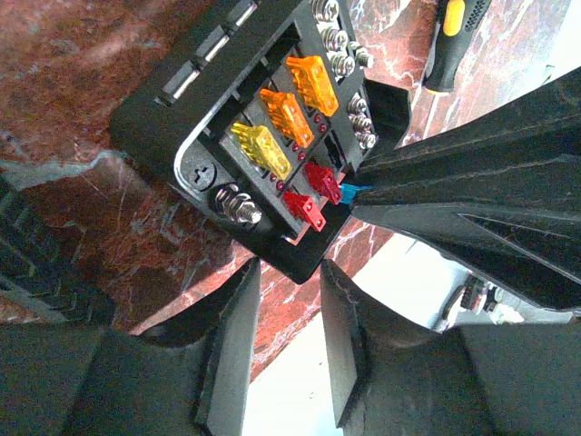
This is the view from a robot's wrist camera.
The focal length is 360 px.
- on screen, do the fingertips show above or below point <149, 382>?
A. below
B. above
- B
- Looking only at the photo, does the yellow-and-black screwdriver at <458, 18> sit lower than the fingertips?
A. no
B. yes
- A
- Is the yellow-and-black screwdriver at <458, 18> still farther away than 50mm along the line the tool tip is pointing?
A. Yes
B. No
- A
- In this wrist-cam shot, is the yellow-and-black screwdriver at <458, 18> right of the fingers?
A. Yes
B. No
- A
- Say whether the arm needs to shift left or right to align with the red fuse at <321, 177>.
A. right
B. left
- A
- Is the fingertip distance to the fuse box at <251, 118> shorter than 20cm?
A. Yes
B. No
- A
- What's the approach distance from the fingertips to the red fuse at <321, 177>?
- 7mm
